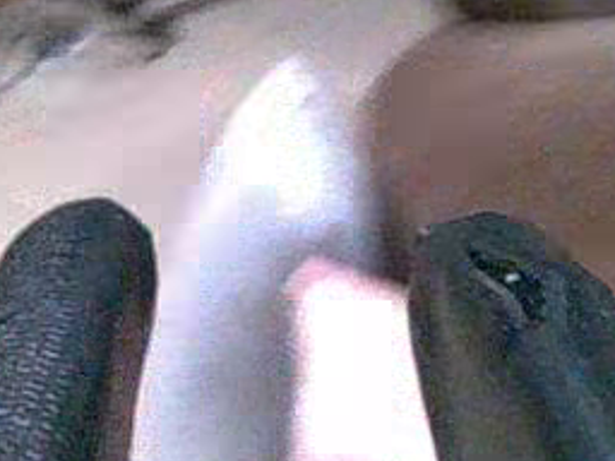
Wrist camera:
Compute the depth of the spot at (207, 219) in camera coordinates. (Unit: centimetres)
Its depth is about 75.1 cm.
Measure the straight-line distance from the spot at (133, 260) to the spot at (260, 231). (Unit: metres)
Estimated: 0.594 m.
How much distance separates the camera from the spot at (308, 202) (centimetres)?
Somewhere near 66.3 cm.
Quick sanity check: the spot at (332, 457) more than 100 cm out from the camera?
nope
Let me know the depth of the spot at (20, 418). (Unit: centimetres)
Around 6.1 cm.
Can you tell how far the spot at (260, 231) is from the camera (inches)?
About 26.9 in.
